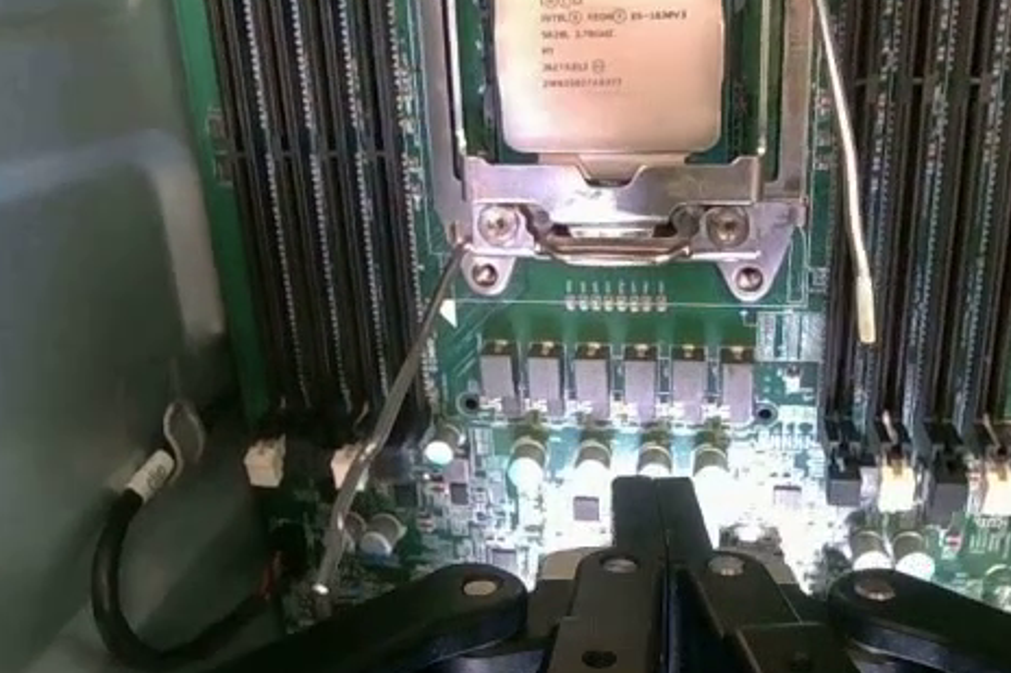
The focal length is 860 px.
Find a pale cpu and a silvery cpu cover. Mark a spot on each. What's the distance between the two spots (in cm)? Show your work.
Pale cpu: pixel (606, 46), depth ≈ 15.9 cm
Silvery cpu cover: pixel (456, 11), depth ≈ 16.4 cm
Difference in the image plane ≈ 3.0 cm
Depth difference = 16.4 - 15.9 = 0.5 cm
Straight-line distance = sqrt(difference in the image plane^2 + depth difference^2) = sqrt(3.0^2 + 0.5^2) = 3.0 cm
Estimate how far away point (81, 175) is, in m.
0.16
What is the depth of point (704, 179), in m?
0.17
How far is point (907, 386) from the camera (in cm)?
17.9
